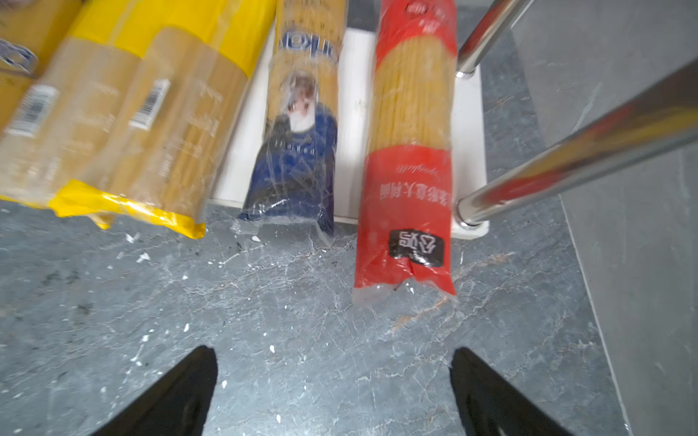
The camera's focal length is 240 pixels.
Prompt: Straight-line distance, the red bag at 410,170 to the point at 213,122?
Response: Around 158 mm.

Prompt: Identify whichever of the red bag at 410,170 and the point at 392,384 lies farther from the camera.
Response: The point at 392,384.

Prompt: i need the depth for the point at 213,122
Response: Around 194 mm.

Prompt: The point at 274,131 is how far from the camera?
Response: Around 191 mm.

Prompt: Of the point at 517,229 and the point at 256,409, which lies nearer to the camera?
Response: The point at 256,409.

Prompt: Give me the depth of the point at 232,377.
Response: Around 232 mm.

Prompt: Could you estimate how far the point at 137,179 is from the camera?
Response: Around 165 mm.

